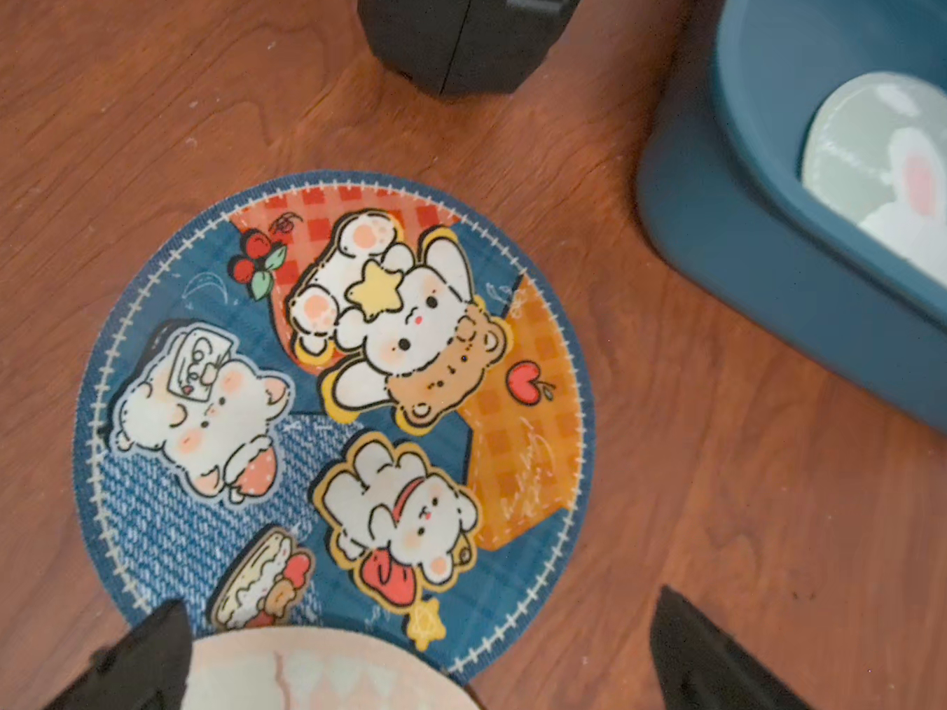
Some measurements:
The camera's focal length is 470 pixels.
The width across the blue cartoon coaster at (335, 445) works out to 7.2 in.
